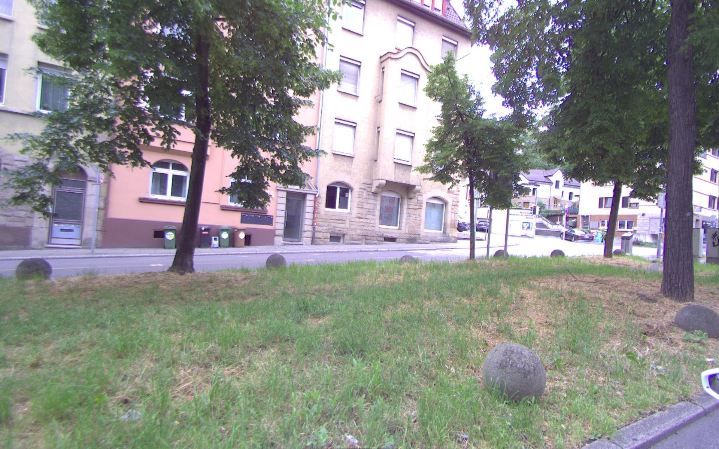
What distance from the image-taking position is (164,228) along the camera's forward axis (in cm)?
1509

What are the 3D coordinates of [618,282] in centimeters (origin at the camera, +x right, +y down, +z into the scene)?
(512, 107, 738)

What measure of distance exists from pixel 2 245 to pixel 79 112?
1226cm

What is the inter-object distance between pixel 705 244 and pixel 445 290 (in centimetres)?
1415

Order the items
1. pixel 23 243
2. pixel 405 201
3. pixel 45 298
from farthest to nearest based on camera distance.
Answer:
pixel 405 201 → pixel 23 243 → pixel 45 298

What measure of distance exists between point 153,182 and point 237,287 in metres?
12.3

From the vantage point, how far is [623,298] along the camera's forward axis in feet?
20.7

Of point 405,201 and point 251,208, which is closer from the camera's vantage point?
point 251,208

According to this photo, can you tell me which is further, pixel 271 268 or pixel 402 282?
pixel 271 268

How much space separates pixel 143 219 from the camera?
15.2 m

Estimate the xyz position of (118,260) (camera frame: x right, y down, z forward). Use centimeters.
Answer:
(-754, 100, 1139)

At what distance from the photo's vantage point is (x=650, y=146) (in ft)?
42.9

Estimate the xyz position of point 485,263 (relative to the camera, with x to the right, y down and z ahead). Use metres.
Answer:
(3.22, 0.91, 9.58)

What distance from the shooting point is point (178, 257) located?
708 cm

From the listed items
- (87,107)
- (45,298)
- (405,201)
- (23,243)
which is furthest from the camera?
(405,201)

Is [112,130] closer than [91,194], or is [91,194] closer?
[112,130]

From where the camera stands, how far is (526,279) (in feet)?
25.3

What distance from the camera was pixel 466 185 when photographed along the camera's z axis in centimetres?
1127

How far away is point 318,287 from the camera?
618cm

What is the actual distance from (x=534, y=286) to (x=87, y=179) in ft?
52.8

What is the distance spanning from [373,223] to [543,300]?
15.3 m

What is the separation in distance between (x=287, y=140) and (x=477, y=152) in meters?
6.87

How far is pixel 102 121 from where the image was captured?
5082mm
